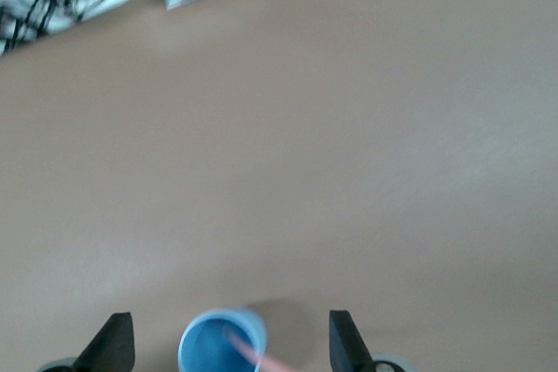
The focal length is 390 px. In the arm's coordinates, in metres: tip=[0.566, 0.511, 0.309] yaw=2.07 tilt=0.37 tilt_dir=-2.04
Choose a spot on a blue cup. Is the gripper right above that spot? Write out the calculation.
Blue cup: pixel (212, 370)
Going straight down, the gripper lands at: (302, 278)
Offset right in the picture ~ -0.091 m
Offset up in the picture ~ -0.089 m
Picture right, in the arm's axes = (cos(yaw), sin(yaw)) = (cos(2.07), sin(2.07)) = (-0.479, 0.878)
Picture up, in the arm's axes = (-sin(yaw), cos(yaw)) = (-0.878, -0.479)
Move = offset right * picture right + offset up * picture up = -0.091 * (-0.479, 0.878) + (-0.089) * (-0.878, -0.479) = (0.122, -0.037) m
Goal = tip + move = (0.566, 0.511) + (0.122, -0.037) = (0.688, 0.474) m
Length of the move = sqrt(0.122**2 + (-0.037)**2) = 0.127 m
Lined up (within 0.02 m)? 0.127 >= 0.02, so no
